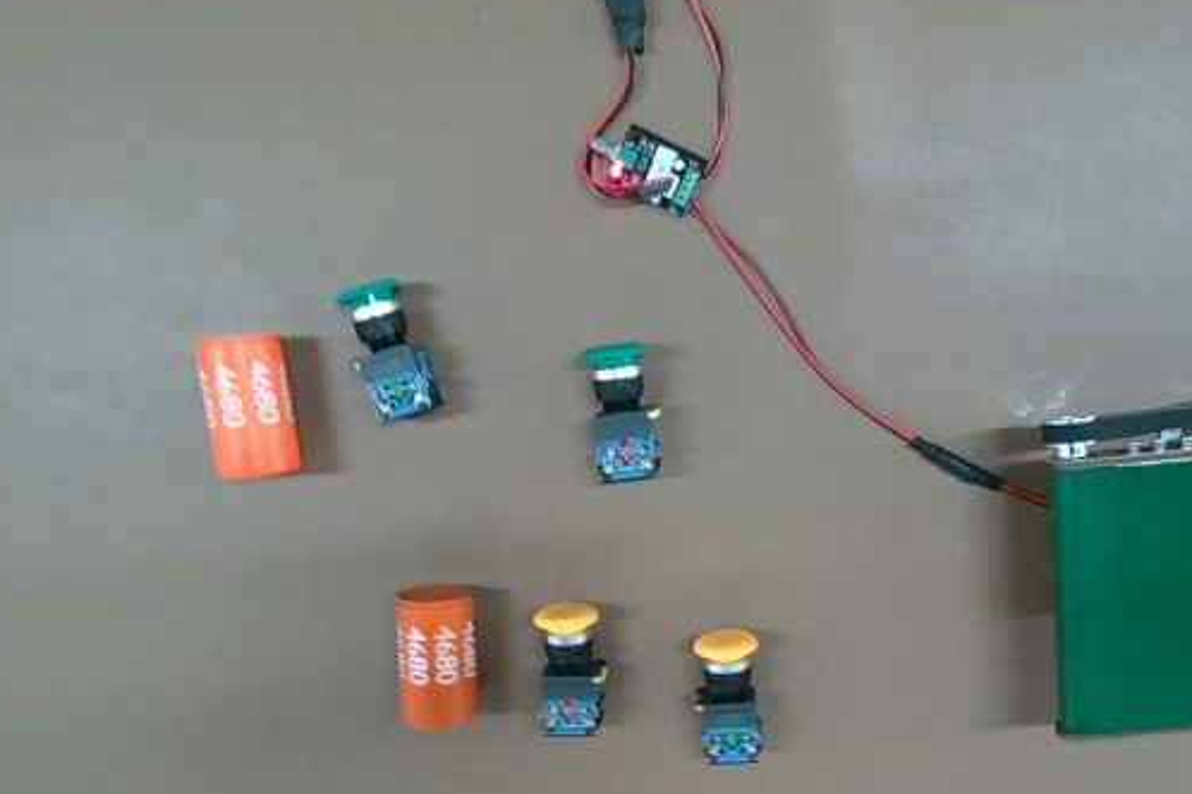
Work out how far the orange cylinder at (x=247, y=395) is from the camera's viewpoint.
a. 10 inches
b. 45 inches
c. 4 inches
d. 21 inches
d.
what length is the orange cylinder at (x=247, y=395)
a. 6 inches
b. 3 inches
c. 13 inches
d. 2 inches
b.
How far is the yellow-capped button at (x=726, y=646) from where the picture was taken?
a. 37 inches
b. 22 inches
b.
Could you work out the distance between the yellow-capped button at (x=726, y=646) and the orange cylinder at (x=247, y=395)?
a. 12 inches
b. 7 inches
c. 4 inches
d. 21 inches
a.
